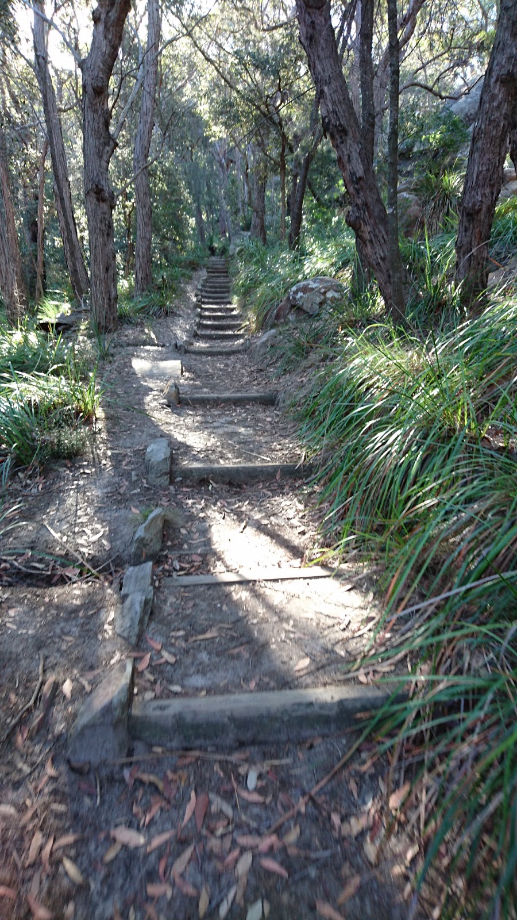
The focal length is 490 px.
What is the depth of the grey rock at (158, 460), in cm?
320.3
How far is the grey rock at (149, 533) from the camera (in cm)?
251.2
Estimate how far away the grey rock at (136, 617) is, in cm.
208.6
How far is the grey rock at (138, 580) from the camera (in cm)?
230.5
